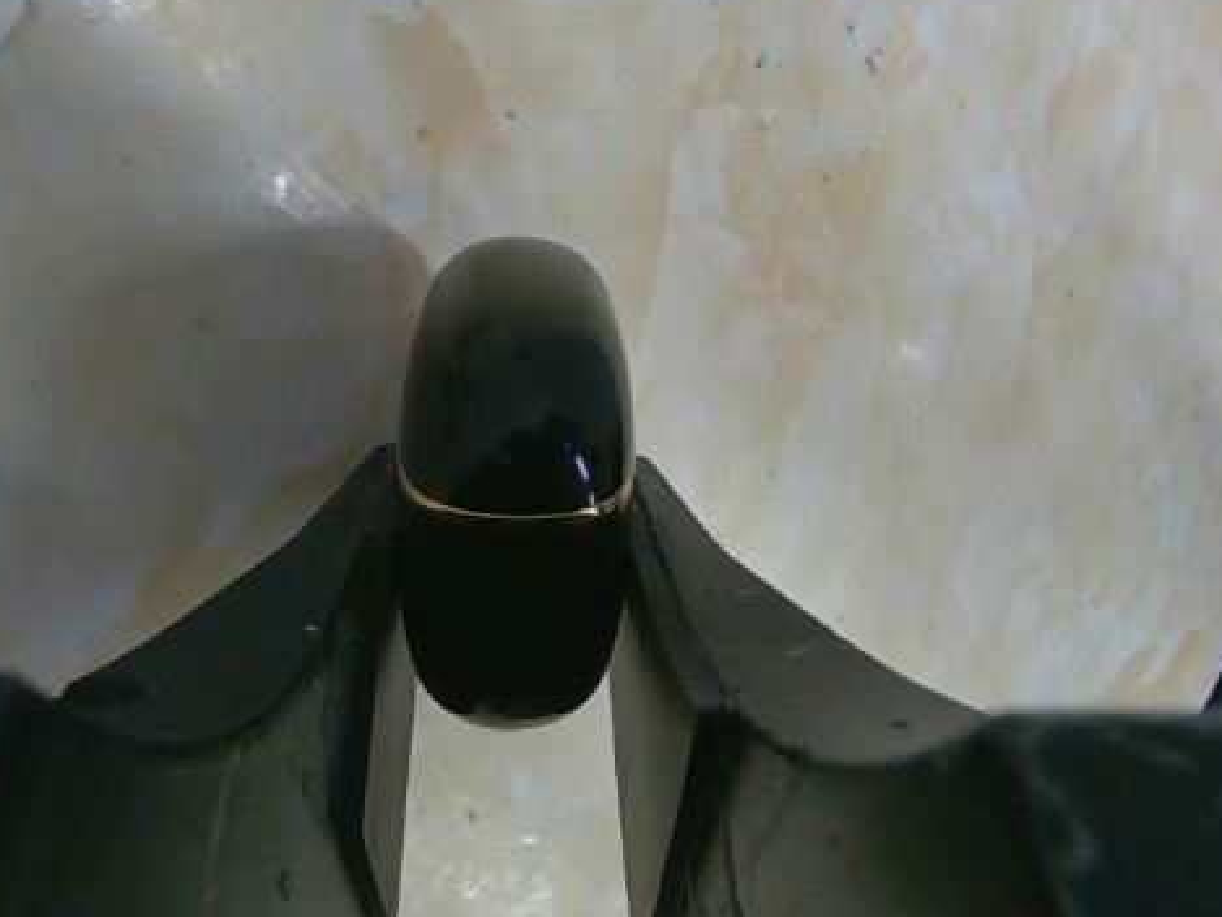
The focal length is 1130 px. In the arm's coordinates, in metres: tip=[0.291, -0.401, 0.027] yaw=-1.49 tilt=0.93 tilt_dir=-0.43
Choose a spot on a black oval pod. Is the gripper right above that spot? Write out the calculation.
Black oval pod: pixel (517, 441)
Spot straight below the gripper: (460, 468)
Gap right in the image ≈ -0.020 m (as if seen from straight overhead; perspective puts the point's pixel right of the landing spot)
Gap up in the image ≈ 0.014 m
Image right, in the arm's axes = (cos(yaw), sin(yaw)) = (cos(-1.49), sin(-1.49)) = (0.081, -0.997)
Image up, in the arm's axes = (-sin(yaw), cos(yaw)) = (0.997, 0.081)
Move = gap right × image right + gap up × image up = -0.020 × (0.081, -0.997) + 0.014 × (0.997, 0.081) = (0.012, 0.021) m
Goal = tip + move = (0.291, -0.401) + (0.012, 0.021) = (0.303, -0.380) m
Length of the move = √(0.012² + 0.021²) = 0.024 m
Lined up (within 0.02 m)? 0.024 ≥ 0.02, so no
